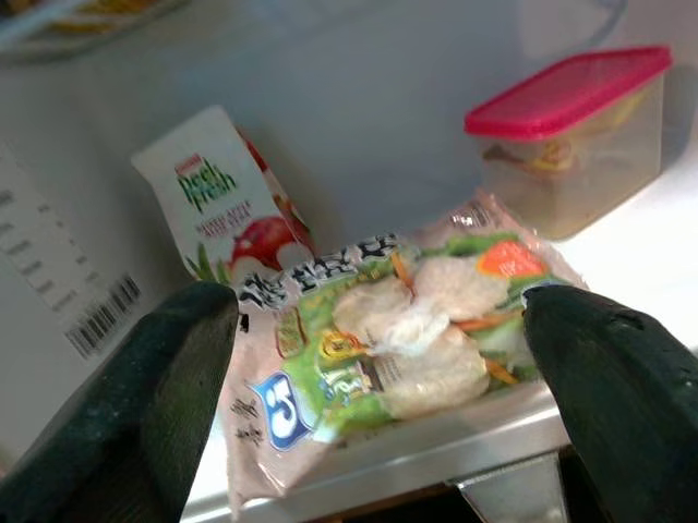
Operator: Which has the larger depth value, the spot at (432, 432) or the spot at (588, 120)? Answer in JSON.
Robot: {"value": "spot at (588, 120)"}
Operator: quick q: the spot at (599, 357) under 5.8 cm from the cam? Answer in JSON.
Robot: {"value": false}
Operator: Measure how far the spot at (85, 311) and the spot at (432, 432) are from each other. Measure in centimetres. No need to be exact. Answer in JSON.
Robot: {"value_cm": 21}
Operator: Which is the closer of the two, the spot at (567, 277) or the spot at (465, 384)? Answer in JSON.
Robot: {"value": "spot at (465, 384)"}
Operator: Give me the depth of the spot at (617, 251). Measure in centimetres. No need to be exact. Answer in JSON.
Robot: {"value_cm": 20}
